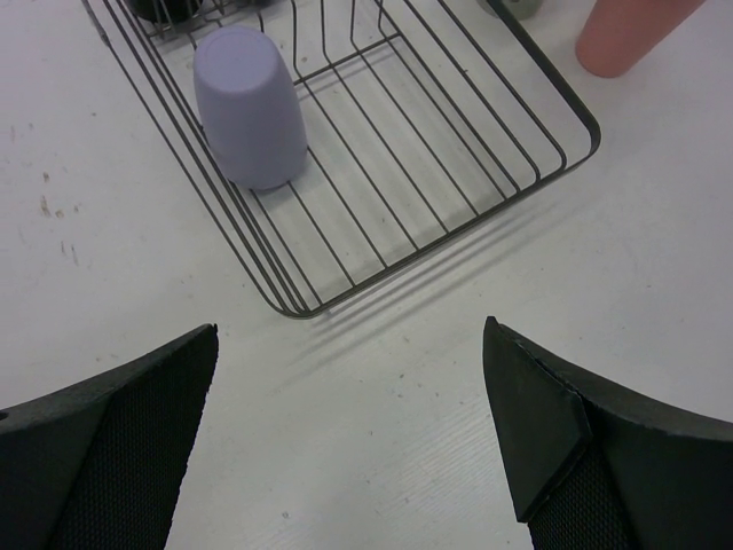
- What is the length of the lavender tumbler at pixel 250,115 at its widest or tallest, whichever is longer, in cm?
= 12
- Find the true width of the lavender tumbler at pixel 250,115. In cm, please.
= 7
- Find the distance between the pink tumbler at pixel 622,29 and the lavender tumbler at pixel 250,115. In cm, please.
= 34
